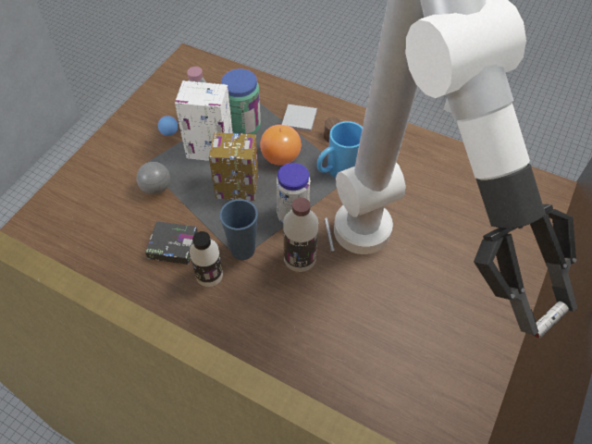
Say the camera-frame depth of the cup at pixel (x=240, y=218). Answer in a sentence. It's about 42.4 inches away.
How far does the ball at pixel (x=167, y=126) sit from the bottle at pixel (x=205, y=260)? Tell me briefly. ~15.4 inches
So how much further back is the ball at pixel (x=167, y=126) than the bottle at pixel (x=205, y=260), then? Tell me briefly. About 10.0 inches further away.
